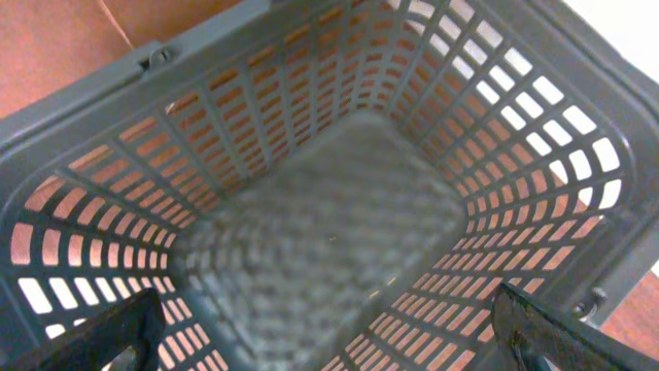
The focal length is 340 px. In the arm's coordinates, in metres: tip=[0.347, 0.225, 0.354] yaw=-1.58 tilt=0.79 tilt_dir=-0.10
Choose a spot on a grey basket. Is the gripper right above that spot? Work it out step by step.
Grey basket: pixel (331, 261)
Spot straight below the gripper: (303, 300)
Error right in the image ≈ 0.035 m
Error up in the image ≈ 0.048 m
Image right, in the arm's axes = (cos(yaw), sin(yaw)) = (cos(-1.58), sin(-1.58)) = (-0.009, -1.000)
Image up, in the arm's axes = (-sin(yaw), cos(yaw)) = (1.000, -0.009)
Move = error right × image right + error up × image up = 0.035 × (-0.009, -1.000) + 0.048 × (1.000, -0.009) = (0.048, -0.035) m
Target = tip + move = (0.347, 0.225) + (0.048, -0.035) = (0.395, 0.190) m
Distance to move = √(0.048² + (-0.035)²) = 0.059 m
Lined up (within 0.02 m)? 0.059 ≥ 0.02, so no
